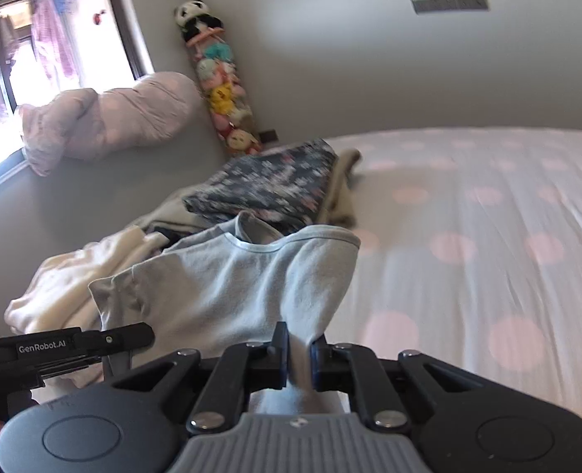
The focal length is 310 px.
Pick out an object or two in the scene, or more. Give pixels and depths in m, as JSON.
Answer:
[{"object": "folded dark floral garment", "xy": [272, 184], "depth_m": 0.554}, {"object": "pink pillow", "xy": [110, 113], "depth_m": 1.251}, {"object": "bed sheet", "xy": [492, 234], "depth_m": 0.393}]

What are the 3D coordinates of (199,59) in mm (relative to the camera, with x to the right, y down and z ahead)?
(-604, -1179, 1771)

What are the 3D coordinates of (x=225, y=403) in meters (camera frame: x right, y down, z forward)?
(-0.015, 0.037, 0.062)

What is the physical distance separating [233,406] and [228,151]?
2187mm

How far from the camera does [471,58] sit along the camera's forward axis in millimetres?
1162

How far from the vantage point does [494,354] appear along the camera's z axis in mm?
243

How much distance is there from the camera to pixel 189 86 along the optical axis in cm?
159.7

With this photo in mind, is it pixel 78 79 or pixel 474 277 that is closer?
pixel 474 277

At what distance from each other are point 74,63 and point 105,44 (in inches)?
11.18

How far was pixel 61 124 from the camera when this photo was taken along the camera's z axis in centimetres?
94.6

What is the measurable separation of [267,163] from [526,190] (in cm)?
50.6

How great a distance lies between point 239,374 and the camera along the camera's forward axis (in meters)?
0.076

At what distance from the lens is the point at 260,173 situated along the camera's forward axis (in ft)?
1.926

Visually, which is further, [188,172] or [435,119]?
[188,172]

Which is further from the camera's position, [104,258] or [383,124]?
[383,124]

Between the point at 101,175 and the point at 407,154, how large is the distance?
55.38 inches

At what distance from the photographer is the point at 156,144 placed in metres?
1.555

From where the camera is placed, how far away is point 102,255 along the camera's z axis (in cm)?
45.9
